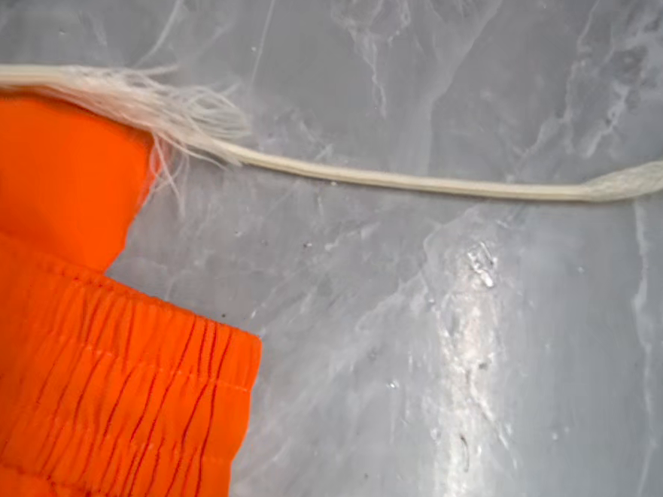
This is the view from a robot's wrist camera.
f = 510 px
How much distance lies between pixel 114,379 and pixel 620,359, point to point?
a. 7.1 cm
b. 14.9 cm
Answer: b
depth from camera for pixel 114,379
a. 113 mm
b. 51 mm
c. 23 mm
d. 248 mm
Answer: a
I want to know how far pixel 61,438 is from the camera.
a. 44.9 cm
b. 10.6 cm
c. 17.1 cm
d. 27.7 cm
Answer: b
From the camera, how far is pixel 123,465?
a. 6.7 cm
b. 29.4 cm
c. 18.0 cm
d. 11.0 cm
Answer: d
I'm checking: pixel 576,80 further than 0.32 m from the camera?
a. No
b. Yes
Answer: a
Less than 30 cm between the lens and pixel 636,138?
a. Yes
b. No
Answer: a
